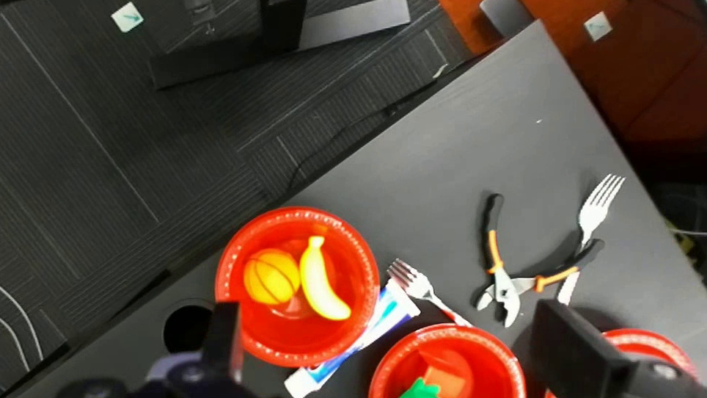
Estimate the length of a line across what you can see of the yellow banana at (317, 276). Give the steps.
Actual span ≈ 8.3 cm
Edge pixels: (307, 248), (334, 319)
Span in the image = √((334 − 307)² + (319 − 248)²) = 76 px
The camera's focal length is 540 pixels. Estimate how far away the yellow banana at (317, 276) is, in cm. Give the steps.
Distance from the camera = focal length × actual span / span in the image = 540 × 8.3 / 76 = 59.0 cm
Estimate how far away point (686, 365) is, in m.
0.628
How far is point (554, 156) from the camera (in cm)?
61.5
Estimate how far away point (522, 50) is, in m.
0.593
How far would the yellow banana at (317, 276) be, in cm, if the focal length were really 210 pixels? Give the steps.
Distance from the camera = focal length × actual span / span in the image = 210 × 8.3 / 76 = 22.9 cm
